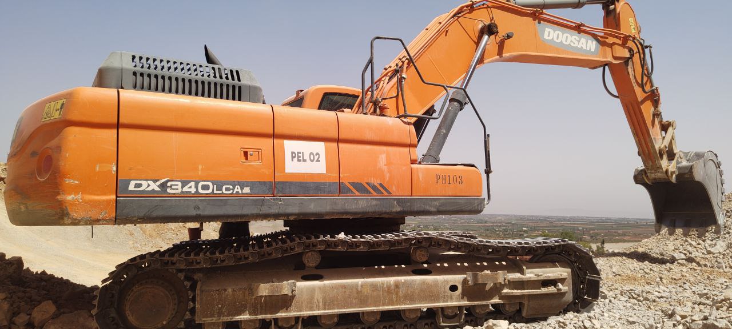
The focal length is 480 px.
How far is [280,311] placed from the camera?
4.24 meters

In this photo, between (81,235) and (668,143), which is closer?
(668,143)

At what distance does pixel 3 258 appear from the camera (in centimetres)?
569

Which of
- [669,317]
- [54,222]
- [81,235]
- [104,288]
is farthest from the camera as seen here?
[81,235]

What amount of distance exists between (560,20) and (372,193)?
4.65 meters

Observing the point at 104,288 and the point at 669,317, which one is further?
the point at 669,317

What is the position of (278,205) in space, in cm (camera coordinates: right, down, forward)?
(-74, 35, 403)

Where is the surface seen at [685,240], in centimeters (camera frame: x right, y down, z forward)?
(775, 183, 1155)

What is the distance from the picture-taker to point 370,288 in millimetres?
4453

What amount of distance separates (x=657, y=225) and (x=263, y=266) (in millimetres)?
10076

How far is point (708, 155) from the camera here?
10039 millimetres

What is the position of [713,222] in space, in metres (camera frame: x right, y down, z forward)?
(7.26, 1.21, 9.97)

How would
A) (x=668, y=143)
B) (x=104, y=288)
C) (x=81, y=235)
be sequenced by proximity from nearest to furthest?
(x=104, y=288) < (x=668, y=143) < (x=81, y=235)

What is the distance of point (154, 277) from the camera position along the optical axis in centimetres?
420

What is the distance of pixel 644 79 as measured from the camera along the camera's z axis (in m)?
8.71

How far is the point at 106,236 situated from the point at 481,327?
41.3ft

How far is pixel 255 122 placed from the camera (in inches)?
159

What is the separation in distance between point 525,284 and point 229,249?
9.73ft

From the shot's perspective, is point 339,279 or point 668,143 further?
point 668,143

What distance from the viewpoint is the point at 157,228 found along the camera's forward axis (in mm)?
15312

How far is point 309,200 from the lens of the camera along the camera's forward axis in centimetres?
414

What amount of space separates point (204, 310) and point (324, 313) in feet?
3.42

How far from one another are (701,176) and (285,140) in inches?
373
